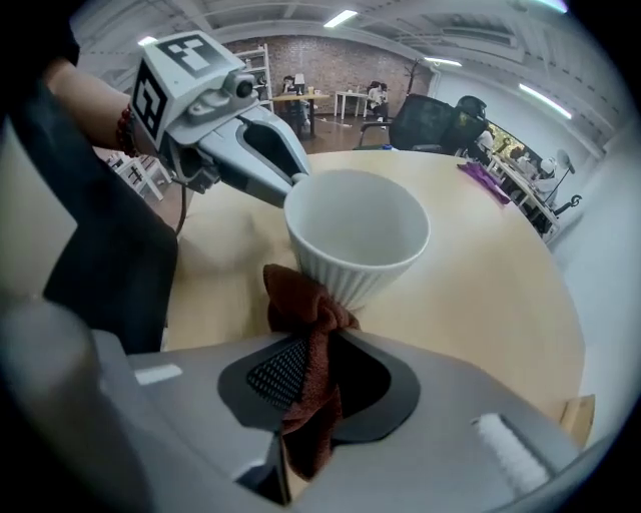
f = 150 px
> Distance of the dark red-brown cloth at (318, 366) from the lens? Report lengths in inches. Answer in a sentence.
The estimated depth of the dark red-brown cloth at (318, 366) from the camera is 3.3 inches.
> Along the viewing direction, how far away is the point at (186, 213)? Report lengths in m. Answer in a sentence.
The point at (186, 213) has a depth from the camera of 0.227 metres.
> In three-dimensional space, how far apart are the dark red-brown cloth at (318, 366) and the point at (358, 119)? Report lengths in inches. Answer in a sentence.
The distance separating the dark red-brown cloth at (318, 366) and the point at (358, 119) is roughly 209.9 inches.
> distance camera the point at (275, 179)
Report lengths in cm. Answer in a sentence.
From the lens, the point at (275, 179) is about 11.8 centimetres away.
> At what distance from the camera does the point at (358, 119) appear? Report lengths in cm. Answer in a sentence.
The point at (358, 119) has a depth from the camera of 349.1 centimetres.
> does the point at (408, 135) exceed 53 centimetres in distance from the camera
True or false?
true
